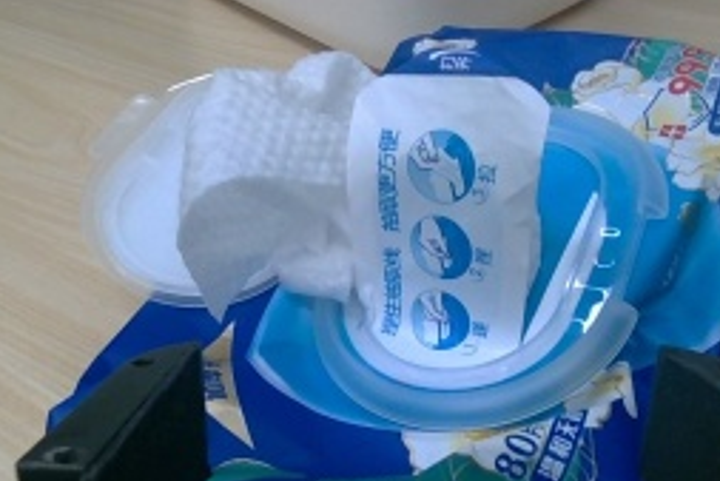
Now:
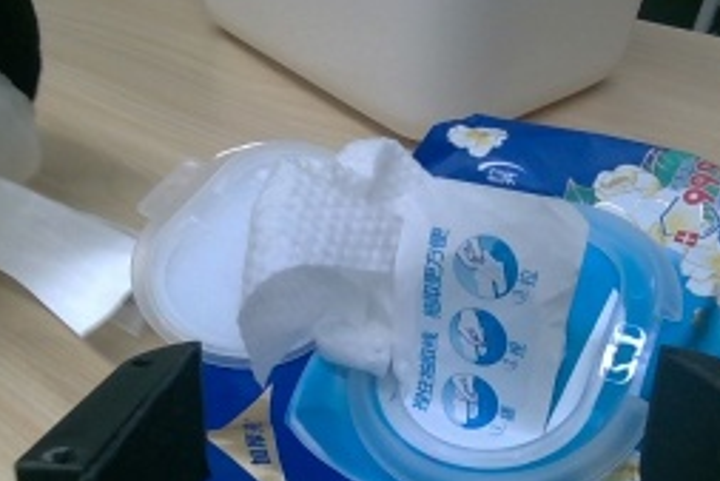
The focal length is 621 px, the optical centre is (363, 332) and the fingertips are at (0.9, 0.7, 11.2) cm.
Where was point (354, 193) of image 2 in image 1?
[299, 104]
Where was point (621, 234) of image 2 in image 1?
[601, 134]
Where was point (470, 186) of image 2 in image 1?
[421, 78]
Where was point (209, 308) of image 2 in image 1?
[162, 247]
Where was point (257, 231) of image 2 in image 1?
[191, 148]
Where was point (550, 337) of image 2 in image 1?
[516, 239]
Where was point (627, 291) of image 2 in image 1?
[608, 192]
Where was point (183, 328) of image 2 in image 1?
[136, 269]
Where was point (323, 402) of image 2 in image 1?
[287, 336]
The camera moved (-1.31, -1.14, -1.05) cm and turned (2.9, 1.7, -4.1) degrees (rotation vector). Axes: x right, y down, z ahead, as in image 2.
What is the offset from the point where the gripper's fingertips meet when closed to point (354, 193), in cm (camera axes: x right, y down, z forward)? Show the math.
Match in image 1: (299, 104)
Lens distortion: small
Without the rotation = (299, 104) rotated by (-2.9, -1.7, 4.1) degrees = (297, 134)
Parallax in y = 134 − 193 = -59 px
Pixels from centre = 134 − 332 = -198 px
Depth = (focal length × move down − pixels from centre × move ahead) ÷ parallax = (621 × (-1.14) − (-198) × (-1.05)) ÷ (-59) = (-707.94 − 207.9) ÷ (-59) = -915.84 ÷ (-59) = 15.5 cm
Right of the camera = (x − centre x) × depth ÷ focal length = (354 − 363) × 15.5 ÷ 621 = -0.2 cm
Down from the camera = (y − centre y) × depth ÷ focal length = (193 − 332) × 15.5 ÷ 621 = -3.5 cm
From the fingertips = (right, down, depth) − fingertips = (-0.2, -3.5, 15.5) − (0.9, 0.7, 11.2) = (-1.1, -4.2, 4.3) cm
If I closed now, would that point be between the fingertips? no
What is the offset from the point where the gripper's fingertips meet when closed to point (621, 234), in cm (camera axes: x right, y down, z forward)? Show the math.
Match in image 1: (601, 134)
Lens distortion: small
Without the rotation = (601, 134) rotated by (-2.9, -1.7, 4.1) degrees = (589, 186)
Parallax in y = 186 − 234 = -48 px
Pixels from centre = 186 − 332 = -146 px
Depth = (focal length × move down − pixels from centre × move ahead) ÷ parallax = (621 × (-1.14) − (-146) × (-1.05)) ÷ (-48) = (-707.94 − 153.3) ÷ (-48) = -861.24 ÷ (-48) = 17.9 cm
Right of the camera = (x − centre x) × depth ÷ focal length = (621 − 363) × 17.9 ÷ 621 = 7.4 cm
Down from the camera = (y − centre y) × depth ÷ focal length = (234 − 332) × 17.9 ÷ 621 = -2.8 cm
From the fingertips = (right, down, depth) − fingertips = (7.4, -2.8, 17.9) − (0.9, 0.7, 11.2) = (6.5, -3.5, 6.7) cm
If I closed now, would that point be between the fingertips? no
